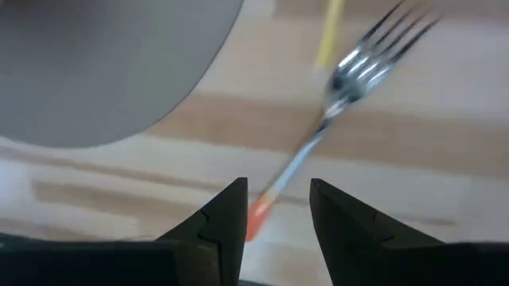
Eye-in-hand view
How much should the claw move across and up or down to aim at the orange handle near (258, 214) in inches? No need to be exact.
Answer: left 0, then down 3
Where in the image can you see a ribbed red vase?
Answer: no ribbed red vase in view
